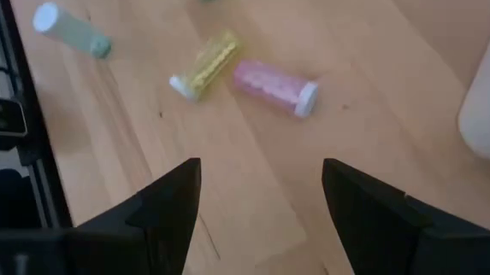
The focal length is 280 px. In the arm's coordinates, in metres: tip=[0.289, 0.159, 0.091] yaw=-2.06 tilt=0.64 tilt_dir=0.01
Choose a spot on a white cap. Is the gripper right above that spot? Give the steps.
White cap: at (308, 94)
Going straight down, the gripper lands at: (302, 172)
Error right in the image ≈ 0.009 m
Error up in the image ≈ 0.052 m
Image right, in the arm's axes = (cos(yaw), sin(yaw)) = (cos(-2.06), sin(-2.06)) = (-0.470, -0.883)
Image up, in the arm's axes = (-sin(yaw), cos(yaw)) = (0.883, -0.470)
Move = error right · image right + error up · image up = 0.009 · (-0.470, -0.883) + 0.052 · (0.883, -0.470) = (0.042, -0.032) m
Goal = tip + move = (0.289, 0.159) + (0.042, -0.032) = (0.331, 0.127) m
Distance to move = √(0.042² + (-0.032)²) = 0.053 m
Lined up (within 0.02 m)? 0.053 ≥ 0.02, so no
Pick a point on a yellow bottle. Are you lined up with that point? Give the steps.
Yellow bottle: at (221, 49)
Going straight down, the gripper lands at: (302, 172)
Error right in the image ≈ -0.063 m
Error up in the image ≈ 0.103 m
Image right, in the arm's axes = (cos(yaw), sin(yaw)) = (cos(-2.06), sin(-2.06)) = (-0.470, -0.883)
Image up, in the arm's axes = (-sin(yaw), cos(yaw)) = (0.883, -0.470)
Move = error right · image right + error up · image up = -0.063 · (-0.470, -0.883) + 0.103 · (0.883, -0.470) = (0.121, 0.007) m
Goal = tip + move = (0.289, 0.159) + (0.121, 0.007) = (0.410, 0.166) m
Distance to move = √(0.121² + 0.007²) = 0.121 m
Lined up (within 0.02 m)? 0.121 ≥ 0.02, so no
